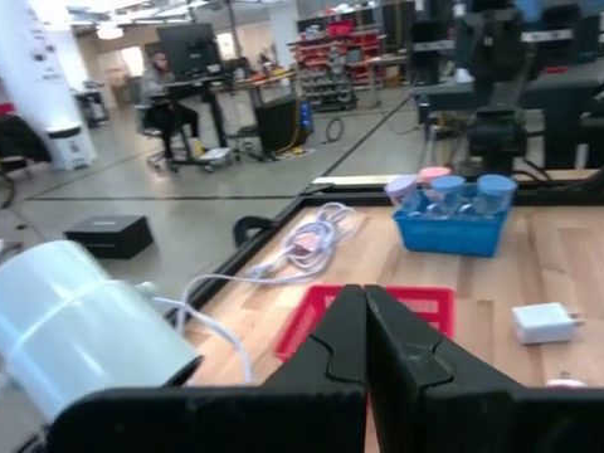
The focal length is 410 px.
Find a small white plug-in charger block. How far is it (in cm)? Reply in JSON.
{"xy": [545, 325], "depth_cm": 38.7}
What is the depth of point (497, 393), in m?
0.04
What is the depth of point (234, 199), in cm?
343.5
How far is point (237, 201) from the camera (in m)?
3.37
